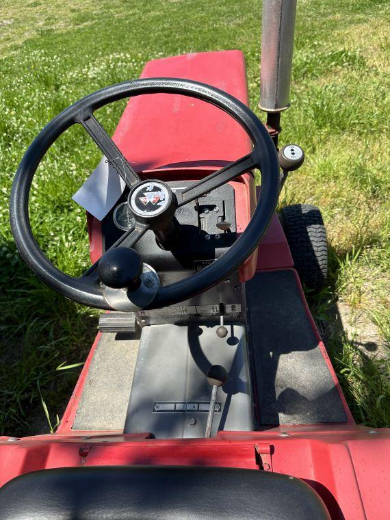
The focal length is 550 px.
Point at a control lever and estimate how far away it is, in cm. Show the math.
Pixel: (215, 382)
Endpoints: (207, 437), (218, 365)
Apparent size = √((218 - 207)² + (437 - 365)²) = 73 px
Physical size ≈ 11.9 cm
Distance = focal length × physical size / apparent size = 550 × 11.9 / 73 = 89.7 cm
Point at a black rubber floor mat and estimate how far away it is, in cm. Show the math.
Pixel: (287, 355)
Endpoints: (263, 273), (308, 423)
Apparent size = √((308 - 263)² + (423 - 273)²) = 157 px
Physical size ≈ 33.8 cm
Distance = focal length × physical size / apparent size = 550 × 33.8 / 157 = 118.4 cm
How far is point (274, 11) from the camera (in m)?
1.049
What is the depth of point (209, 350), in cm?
102.9
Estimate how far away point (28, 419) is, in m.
1.271
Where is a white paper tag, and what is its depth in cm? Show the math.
Pixel: (100, 190)
Endpoints: (89, 212), (111, 166)
Apparent size = √((111 - 89)² + (212 - 166)²) = 51 px
Physical size ≈ 9.1 cm
Distance = focal length × physical size / apparent size = 550 × 9.1 / 51 = 98.1 cm
